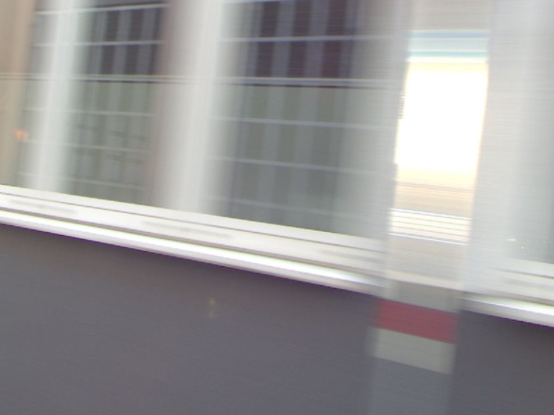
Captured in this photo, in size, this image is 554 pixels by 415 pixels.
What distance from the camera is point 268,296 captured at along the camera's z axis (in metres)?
2.79

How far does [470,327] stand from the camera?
237 cm

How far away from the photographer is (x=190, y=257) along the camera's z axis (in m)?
2.94

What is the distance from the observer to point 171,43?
7756mm

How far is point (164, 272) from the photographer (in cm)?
303

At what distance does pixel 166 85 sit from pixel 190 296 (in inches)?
204

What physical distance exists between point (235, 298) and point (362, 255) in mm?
539

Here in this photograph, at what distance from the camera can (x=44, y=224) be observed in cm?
357

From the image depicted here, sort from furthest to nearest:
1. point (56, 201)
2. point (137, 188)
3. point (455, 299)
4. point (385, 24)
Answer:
point (137, 188)
point (56, 201)
point (385, 24)
point (455, 299)

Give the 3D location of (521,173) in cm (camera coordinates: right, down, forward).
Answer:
(83, -11, 244)

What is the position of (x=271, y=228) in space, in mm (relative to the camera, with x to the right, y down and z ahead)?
(-27, 86, 2976)

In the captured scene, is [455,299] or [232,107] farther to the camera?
[232,107]

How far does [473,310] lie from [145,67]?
5.68 meters

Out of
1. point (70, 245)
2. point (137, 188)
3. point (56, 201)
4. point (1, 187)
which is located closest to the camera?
point (70, 245)

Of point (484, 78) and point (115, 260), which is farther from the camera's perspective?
point (115, 260)

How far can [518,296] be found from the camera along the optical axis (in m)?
2.50

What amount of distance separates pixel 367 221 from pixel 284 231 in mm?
375

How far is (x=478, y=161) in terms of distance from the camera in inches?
97.3

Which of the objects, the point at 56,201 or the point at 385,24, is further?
the point at 56,201

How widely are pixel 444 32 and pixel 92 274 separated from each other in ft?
6.12

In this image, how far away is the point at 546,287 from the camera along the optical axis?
8.04 feet

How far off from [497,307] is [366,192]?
0.68 metres

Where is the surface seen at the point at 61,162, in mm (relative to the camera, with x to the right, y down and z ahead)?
(-1127, -224, 3574)
